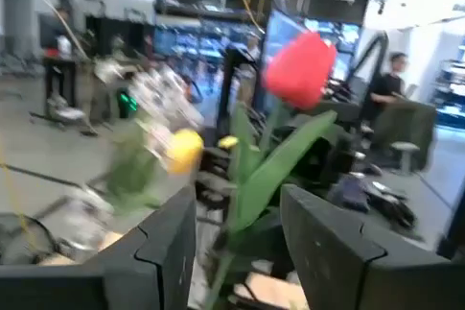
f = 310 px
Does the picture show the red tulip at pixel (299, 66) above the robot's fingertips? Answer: Yes.
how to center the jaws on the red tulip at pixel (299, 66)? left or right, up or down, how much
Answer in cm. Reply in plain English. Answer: I'd say 4.6 centimetres to the right and 3.3 centimetres up.
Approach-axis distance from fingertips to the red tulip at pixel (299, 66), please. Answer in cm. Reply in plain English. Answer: The red tulip at pixel (299, 66) is 9.9 centimetres ahead.
